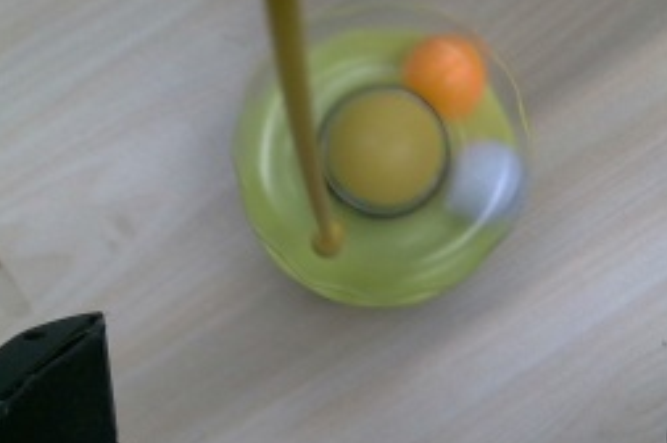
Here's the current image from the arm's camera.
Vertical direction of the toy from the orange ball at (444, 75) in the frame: down
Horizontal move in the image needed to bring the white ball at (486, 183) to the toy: left.
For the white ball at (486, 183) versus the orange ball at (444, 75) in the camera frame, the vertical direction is down.
